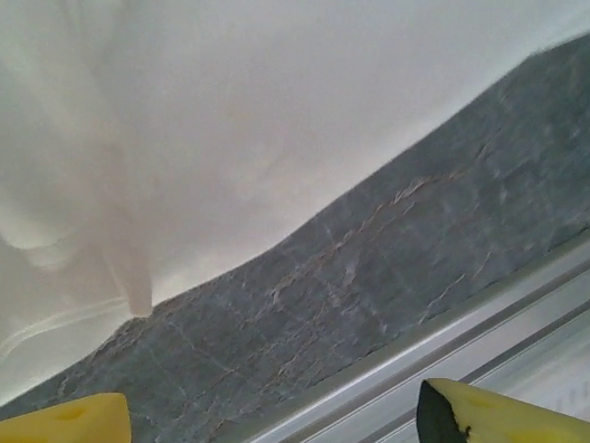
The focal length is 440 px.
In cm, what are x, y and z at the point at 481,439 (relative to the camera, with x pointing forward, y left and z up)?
(6.5, -2.8, -3.2)

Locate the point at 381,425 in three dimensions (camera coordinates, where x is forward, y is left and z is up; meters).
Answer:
(0.219, -0.043, -0.102)

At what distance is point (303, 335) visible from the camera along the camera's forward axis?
6.96 inches

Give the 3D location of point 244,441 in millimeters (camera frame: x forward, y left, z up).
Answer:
(183, 22, -94)

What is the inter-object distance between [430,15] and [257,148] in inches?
2.90

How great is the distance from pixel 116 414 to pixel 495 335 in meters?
0.205

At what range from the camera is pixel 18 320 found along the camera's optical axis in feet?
0.418

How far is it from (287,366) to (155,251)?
0.252 feet

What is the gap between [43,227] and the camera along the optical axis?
0.122 meters

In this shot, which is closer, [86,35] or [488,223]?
[86,35]

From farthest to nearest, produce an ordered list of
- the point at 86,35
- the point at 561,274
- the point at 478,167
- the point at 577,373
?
the point at 577,373 > the point at 561,274 > the point at 478,167 > the point at 86,35

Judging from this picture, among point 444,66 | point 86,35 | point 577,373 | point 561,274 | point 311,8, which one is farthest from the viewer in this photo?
point 577,373

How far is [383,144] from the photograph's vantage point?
162 mm

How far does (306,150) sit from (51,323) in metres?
0.100

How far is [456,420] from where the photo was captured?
0.235ft

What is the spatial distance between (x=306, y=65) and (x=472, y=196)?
94 millimetres

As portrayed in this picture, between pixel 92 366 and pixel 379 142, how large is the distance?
0.127 metres

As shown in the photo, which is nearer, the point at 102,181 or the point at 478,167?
the point at 102,181

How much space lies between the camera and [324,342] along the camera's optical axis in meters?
0.183

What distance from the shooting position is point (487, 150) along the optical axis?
184 millimetres

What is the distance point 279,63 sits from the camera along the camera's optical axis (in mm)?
136

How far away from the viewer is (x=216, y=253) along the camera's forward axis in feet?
0.486
